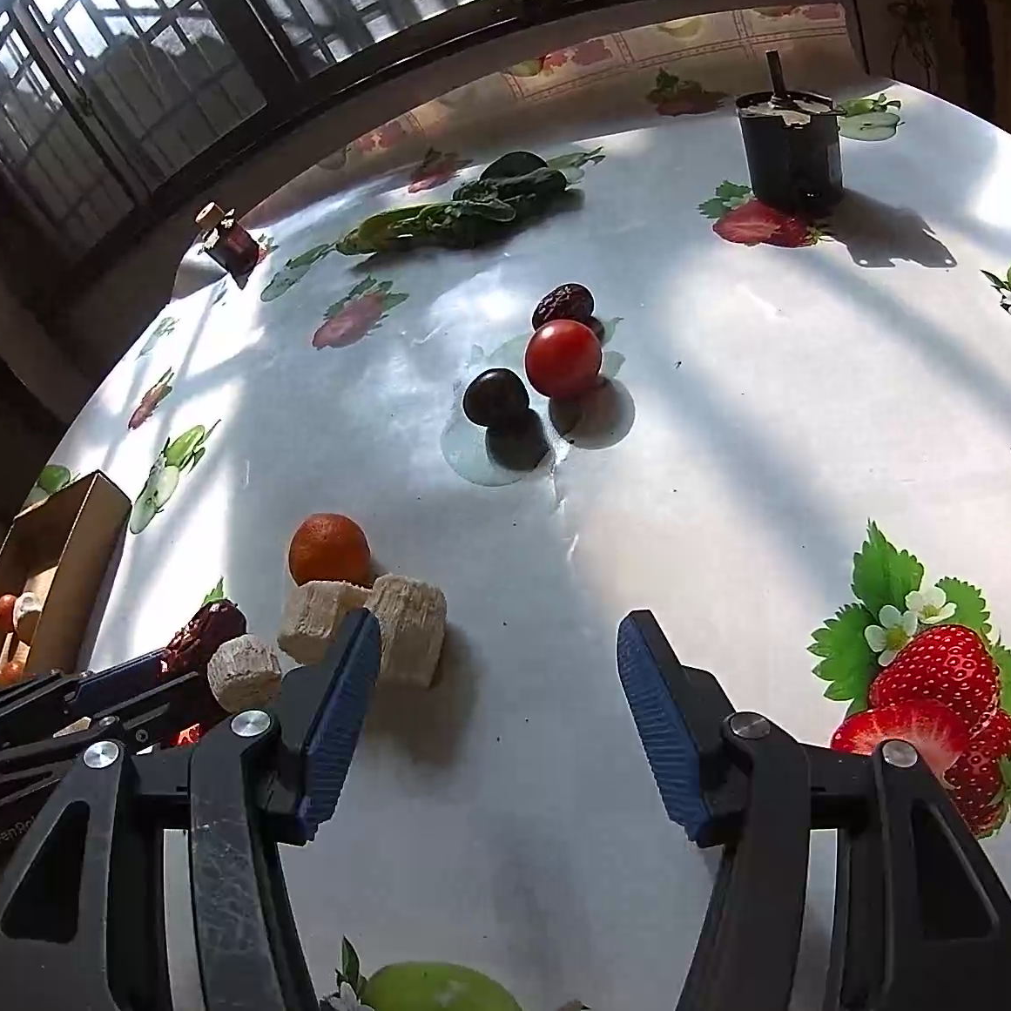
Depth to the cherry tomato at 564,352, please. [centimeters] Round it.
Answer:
I'd estimate 19 cm.
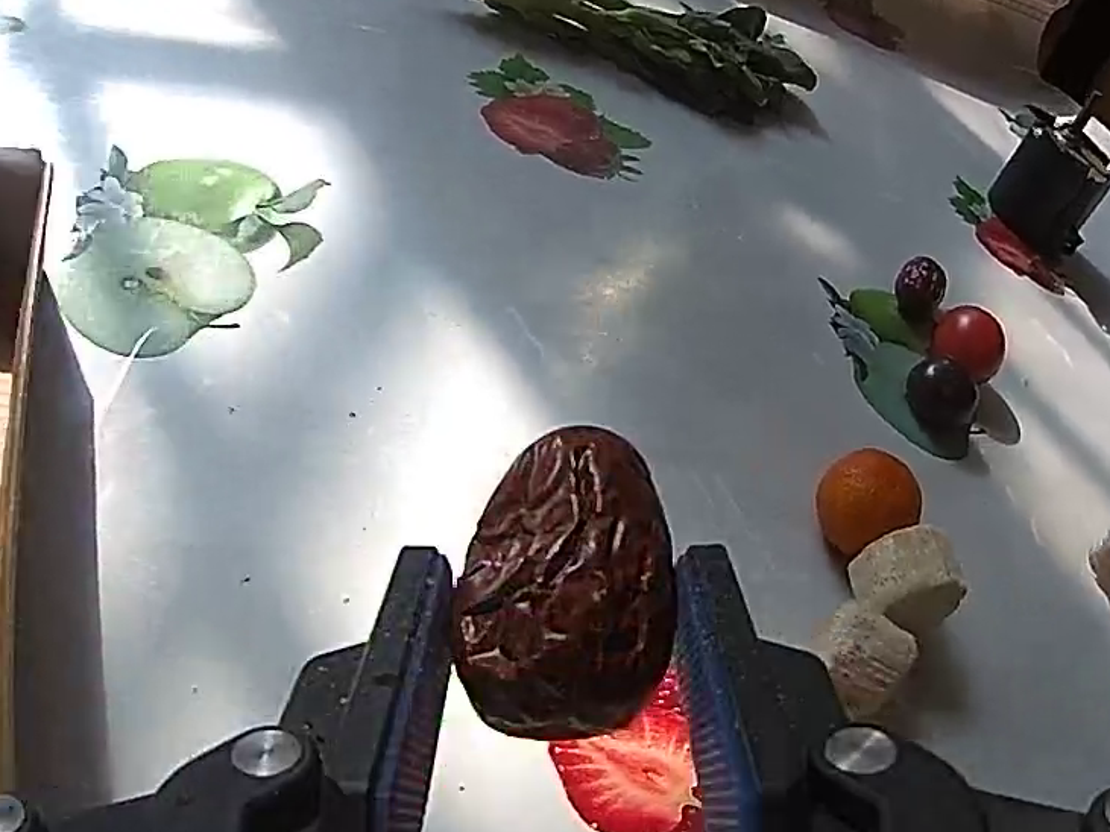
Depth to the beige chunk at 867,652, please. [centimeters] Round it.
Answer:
I'd estimate 20 cm.
